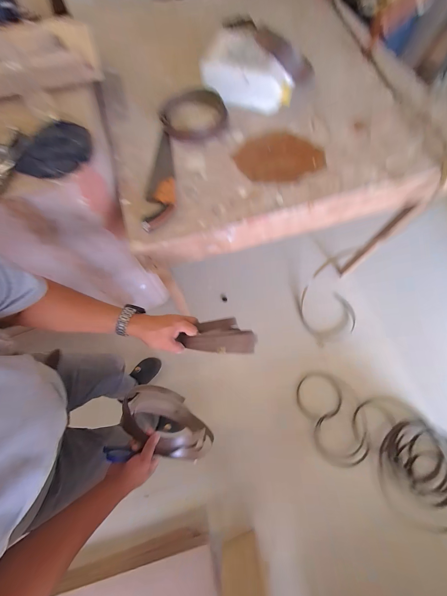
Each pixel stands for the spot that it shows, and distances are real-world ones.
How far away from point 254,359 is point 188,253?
2.534ft

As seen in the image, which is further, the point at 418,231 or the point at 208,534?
the point at 418,231

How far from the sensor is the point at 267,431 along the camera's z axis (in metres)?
1.009

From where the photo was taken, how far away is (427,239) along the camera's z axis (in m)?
1.679

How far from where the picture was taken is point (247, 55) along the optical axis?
2.277ft

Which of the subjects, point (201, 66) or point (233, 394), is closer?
point (201, 66)

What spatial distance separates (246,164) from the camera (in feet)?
2.094

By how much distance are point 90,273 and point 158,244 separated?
405mm

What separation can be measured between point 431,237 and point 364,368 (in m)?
1.238

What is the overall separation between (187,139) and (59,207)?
0.403 metres

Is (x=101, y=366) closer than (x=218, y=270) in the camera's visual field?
Yes

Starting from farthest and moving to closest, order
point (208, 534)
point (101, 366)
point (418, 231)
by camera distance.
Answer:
point (418, 231) → point (208, 534) → point (101, 366)

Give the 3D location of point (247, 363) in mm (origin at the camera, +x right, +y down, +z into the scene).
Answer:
(126, 345, 1184)

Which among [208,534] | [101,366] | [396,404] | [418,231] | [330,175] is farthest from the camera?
[418,231]

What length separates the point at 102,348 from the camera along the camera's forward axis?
1.076 meters

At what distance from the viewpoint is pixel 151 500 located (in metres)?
1.010

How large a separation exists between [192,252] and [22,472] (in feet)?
1.680

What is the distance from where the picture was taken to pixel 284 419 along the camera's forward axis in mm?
1049

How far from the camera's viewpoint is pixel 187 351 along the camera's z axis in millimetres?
1215

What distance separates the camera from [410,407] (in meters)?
1.123

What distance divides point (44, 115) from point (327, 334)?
142.1 cm

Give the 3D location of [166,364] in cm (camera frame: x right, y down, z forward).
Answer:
(-30.4, 35.4, 119.0)

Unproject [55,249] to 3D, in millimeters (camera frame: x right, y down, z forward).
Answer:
(-501, -143, 670)
